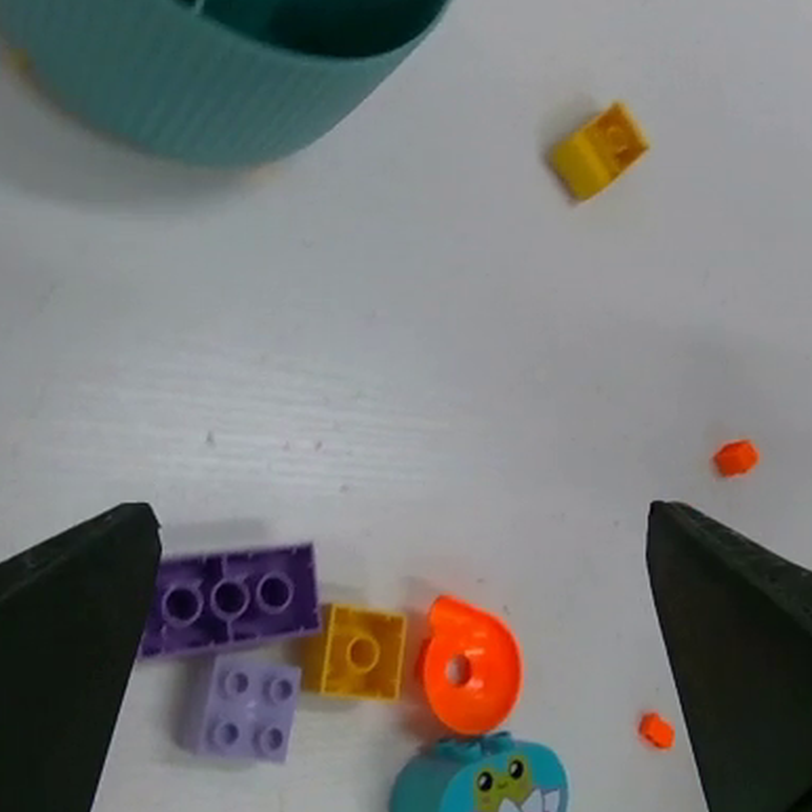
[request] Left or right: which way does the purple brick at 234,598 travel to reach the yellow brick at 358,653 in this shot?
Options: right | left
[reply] right
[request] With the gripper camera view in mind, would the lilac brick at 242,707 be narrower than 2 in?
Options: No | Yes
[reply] Yes
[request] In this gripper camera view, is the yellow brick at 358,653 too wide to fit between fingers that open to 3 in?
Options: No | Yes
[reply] No
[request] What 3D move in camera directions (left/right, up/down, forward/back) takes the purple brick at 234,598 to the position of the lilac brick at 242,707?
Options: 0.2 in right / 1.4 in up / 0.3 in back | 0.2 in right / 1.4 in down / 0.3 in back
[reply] 0.2 in right / 1.4 in down / 0.3 in back
